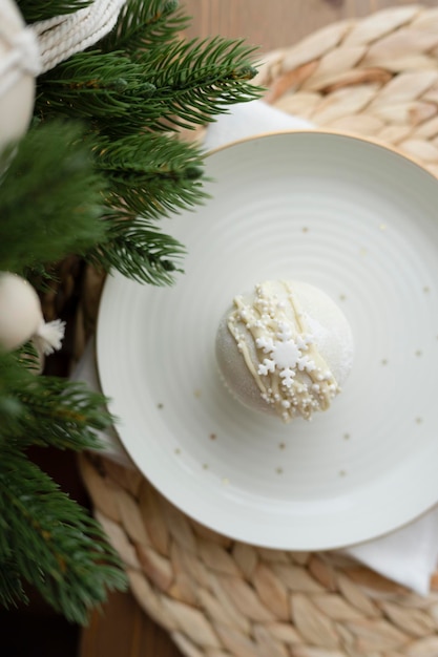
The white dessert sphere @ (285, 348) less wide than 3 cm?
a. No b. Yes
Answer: a.
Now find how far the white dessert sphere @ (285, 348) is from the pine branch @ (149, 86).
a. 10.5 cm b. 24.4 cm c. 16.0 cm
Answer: c.
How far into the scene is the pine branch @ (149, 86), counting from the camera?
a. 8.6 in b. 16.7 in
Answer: b.
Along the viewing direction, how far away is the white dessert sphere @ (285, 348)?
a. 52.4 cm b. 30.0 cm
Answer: a.
